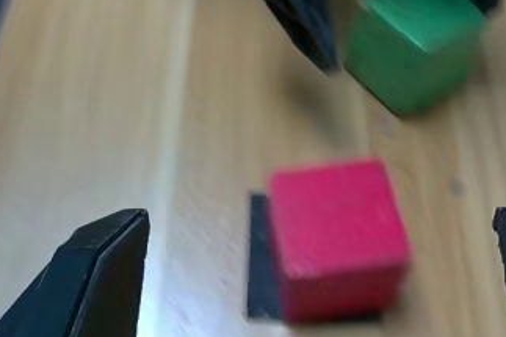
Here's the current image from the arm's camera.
[request] Any idea how wide the red block at column 340, row 242 is?
Options: 2.7 inches | 4.2 inches | 1.0 inches | 1.7 inches
[reply] 1.7 inches
[request] What distance is the green block at column 417, row 25 from the camera at?
Options: 9.7 inches | 5.2 inches
[reply] 9.7 inches
[request] How far is the green block at column 417, row 25 located from the red block at column 340, row 242?
Options: 19.0 inches | 6.8 inches | 4.1 inches | 11.4 inches
[reply] 4.1 inches
[request] What is the distance between the camera and the red block at column 340, row 242?
Options: 4.0 inches | 7.7 inches
[reply] 7.7 inches
